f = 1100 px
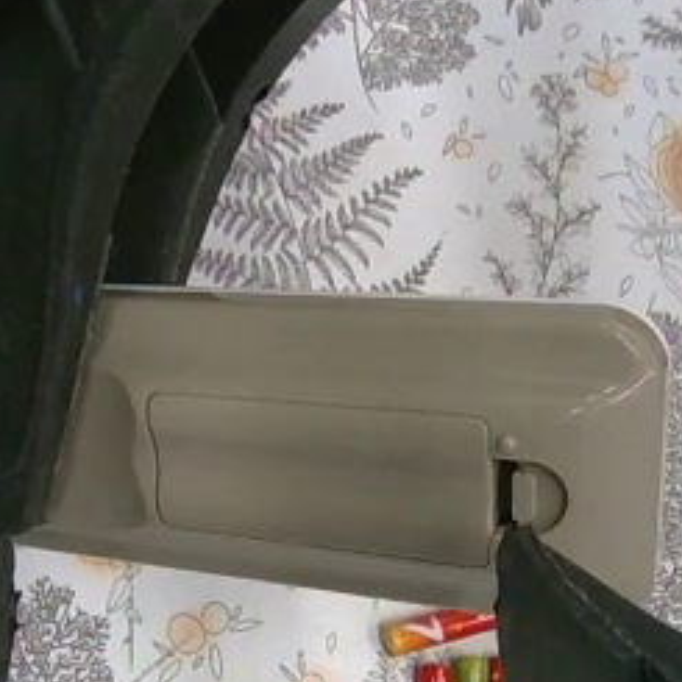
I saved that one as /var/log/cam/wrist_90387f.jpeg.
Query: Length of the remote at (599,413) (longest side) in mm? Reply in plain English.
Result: Roughly 93 mm.
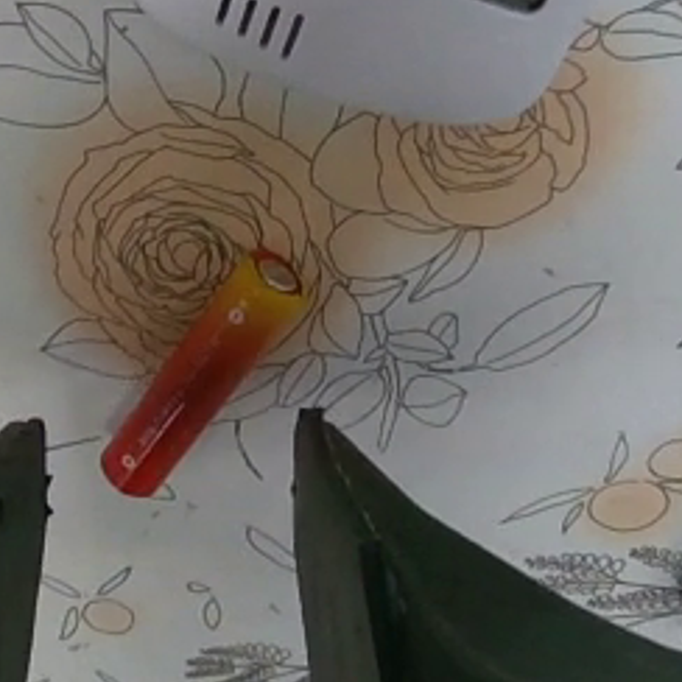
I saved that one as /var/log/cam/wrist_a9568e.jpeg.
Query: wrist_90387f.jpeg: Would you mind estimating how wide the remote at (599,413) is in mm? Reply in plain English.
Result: Roughly 47 mm.
